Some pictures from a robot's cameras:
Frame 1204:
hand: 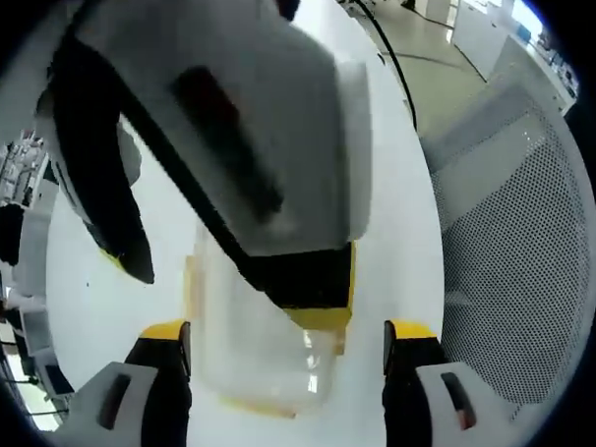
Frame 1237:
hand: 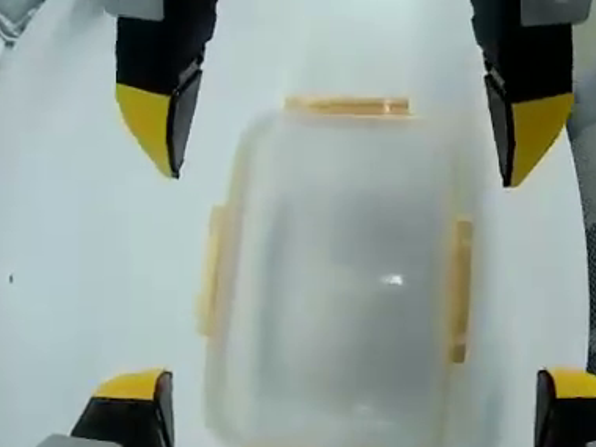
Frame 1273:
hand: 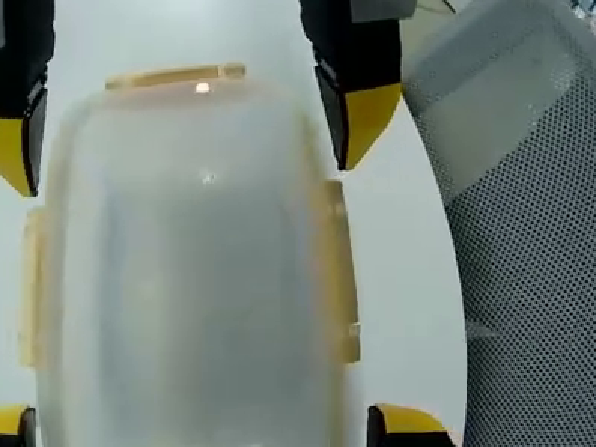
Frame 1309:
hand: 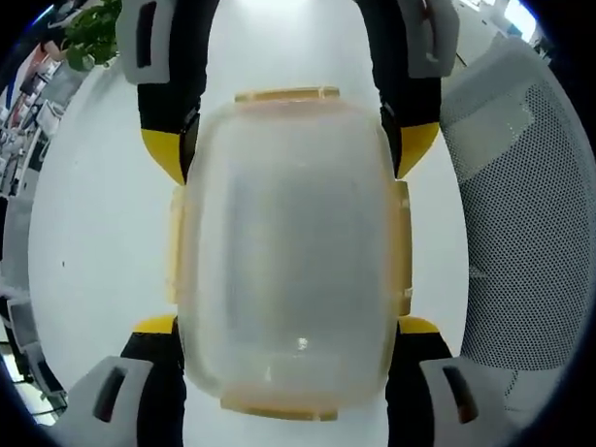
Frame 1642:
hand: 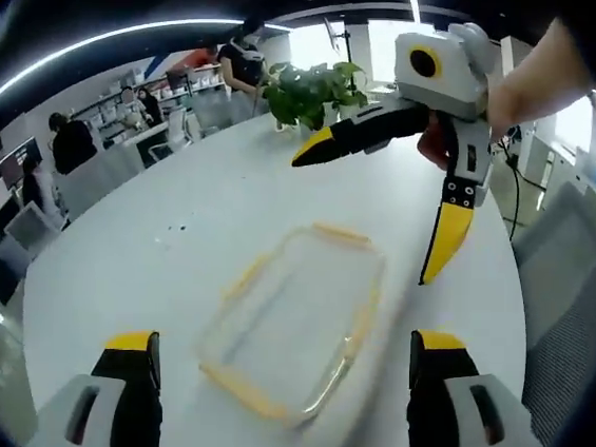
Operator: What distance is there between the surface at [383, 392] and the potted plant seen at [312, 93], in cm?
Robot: roughly 71.7cm
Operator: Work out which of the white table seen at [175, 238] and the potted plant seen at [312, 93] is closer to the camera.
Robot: Going with the white table.
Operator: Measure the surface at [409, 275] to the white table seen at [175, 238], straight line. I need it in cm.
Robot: The distance is about 39.0cm.
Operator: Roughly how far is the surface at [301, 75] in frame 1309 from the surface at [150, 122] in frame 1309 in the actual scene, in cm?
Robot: 19.8cm or so.
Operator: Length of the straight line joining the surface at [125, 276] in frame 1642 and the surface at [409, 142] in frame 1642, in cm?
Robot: It comes to 86.3cm.
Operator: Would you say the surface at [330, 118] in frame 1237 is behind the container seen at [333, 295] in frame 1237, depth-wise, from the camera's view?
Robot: yep
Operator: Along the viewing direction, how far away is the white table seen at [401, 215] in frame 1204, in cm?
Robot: I'd estimate 19.5cm.
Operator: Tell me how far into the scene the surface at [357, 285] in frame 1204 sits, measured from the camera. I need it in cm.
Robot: It's roughly 18.6cm from the lens.
